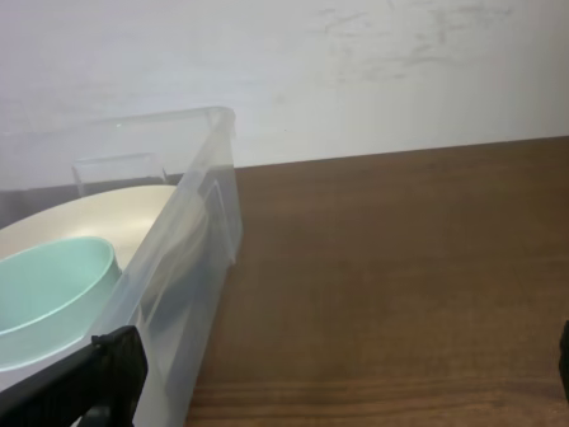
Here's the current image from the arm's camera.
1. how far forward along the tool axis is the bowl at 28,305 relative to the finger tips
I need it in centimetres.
10.8 centimetres more.
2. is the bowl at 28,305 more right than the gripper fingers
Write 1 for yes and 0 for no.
0
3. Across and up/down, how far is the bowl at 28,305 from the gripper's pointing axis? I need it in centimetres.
The gripper should go 17.5 centimetres to the left and 7.8 centimetres down.
